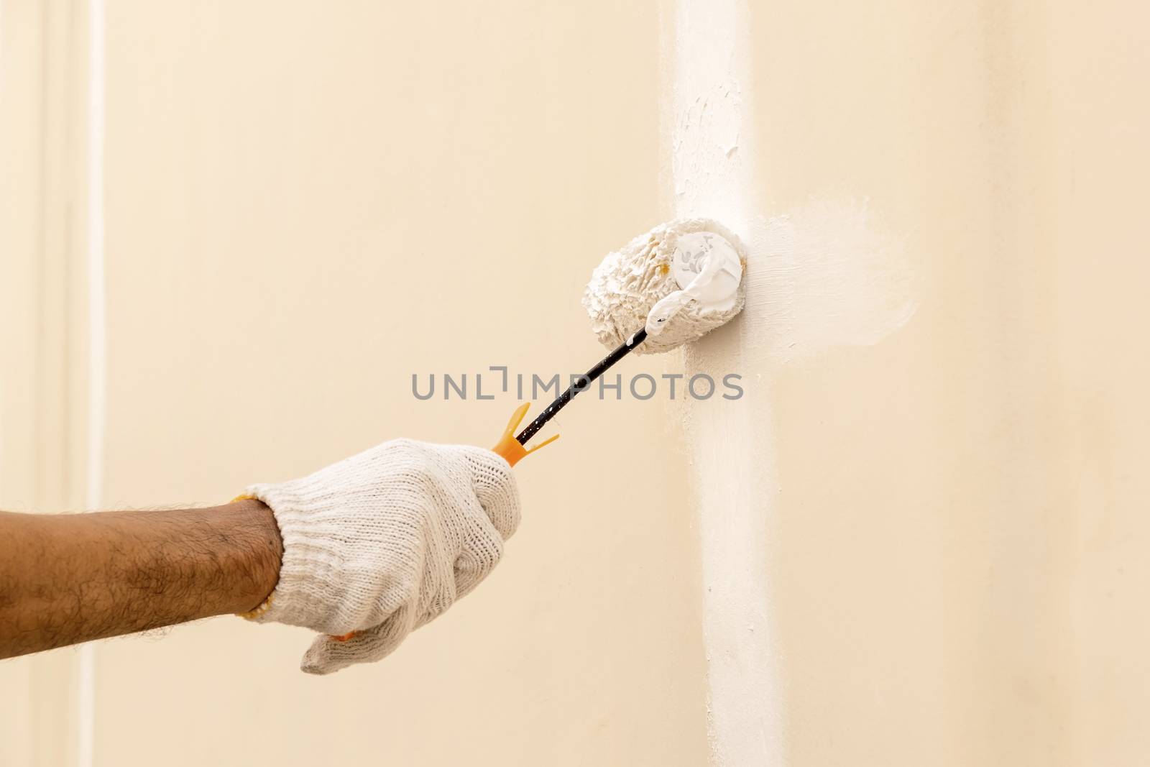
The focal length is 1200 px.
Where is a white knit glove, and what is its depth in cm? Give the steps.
Pixel: (384, 543)
Endpoints: (262, 621), (506, 465)
Size in pixels = √((506 − 262)² + (621 − 465)²) = 290 px
True size ≈ 16.3 cm
Distance = focal length × true size ÷ size in pixels = 1200 × 16.3 ÷ 290 = 67.4 cm
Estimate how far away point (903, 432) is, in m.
0.658
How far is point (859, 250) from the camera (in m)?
0.684
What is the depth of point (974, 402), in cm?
61.9
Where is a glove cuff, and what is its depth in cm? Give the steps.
Pixel: (299, 553)
Endpoints: (298, 479), (300, 625)
Size in pixels = √((300 − 298)² + (625 − 479)²) = 146 px
True size ≈ 7.8 cm
Distance = focal length × true size ÷ size in pixels = 1200 × 7.8 ÷ 146 = 64.1 cm
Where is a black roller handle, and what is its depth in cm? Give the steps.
Pixel: (581, 385)
Endpoints: (517, 441), (645, 329)
Size in pixels = √((645 − 517)² + (441 − 329)²) = 170 px
True size ≈ 10.7 cm
Distance = focal length × true size ÷ size in pixels = 1200 × 10.7 ÷ 170 = 75.5 cm
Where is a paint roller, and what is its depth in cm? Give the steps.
Pixel: (649, 301)
Endpoints: (335, 636), (728, 232)
Size in pixels = √((728 − 335)² + (636 − 232)²) = 564 px
True size ≈ 35.0 cm
Distance = focal length × true size ÷ size in pixels = 1200 × 35.0 ÷ 564 = 74.5 cm
